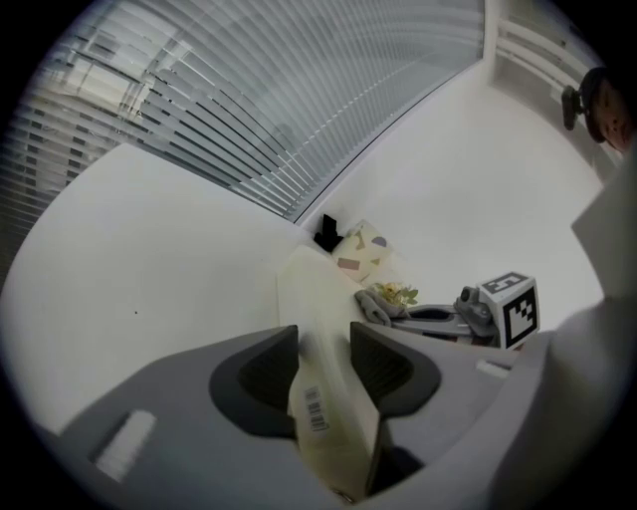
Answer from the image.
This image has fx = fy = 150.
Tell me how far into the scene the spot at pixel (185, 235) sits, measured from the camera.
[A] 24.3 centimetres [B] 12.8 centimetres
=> [B]
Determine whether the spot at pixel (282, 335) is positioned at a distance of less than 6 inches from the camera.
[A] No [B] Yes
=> [B]
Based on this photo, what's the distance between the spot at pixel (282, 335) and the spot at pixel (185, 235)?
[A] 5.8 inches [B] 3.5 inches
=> [A]
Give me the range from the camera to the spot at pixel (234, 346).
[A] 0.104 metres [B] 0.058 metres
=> [B]
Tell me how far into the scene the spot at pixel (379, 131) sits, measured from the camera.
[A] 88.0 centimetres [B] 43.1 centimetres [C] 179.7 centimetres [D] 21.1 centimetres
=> [B]
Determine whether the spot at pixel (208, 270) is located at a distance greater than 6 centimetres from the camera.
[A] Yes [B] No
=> [A]
